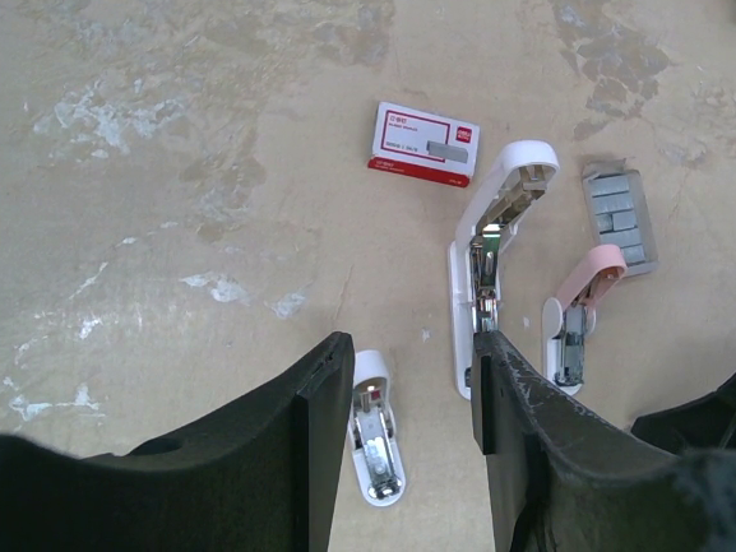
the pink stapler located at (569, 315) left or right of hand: right
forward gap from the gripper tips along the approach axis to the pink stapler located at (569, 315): 131 millimeters
